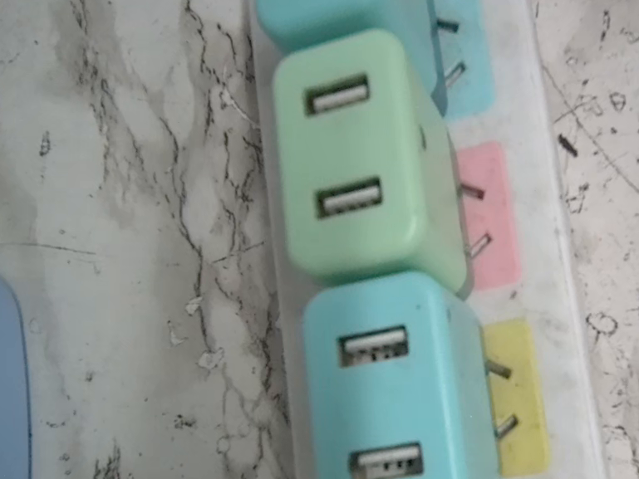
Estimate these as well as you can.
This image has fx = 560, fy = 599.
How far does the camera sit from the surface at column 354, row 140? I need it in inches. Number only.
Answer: 3.8
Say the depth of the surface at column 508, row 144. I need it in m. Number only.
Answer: 0.130
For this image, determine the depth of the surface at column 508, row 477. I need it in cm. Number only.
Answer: 11.3
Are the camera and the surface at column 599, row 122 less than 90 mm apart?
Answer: No.
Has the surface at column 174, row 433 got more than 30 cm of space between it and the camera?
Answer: No.
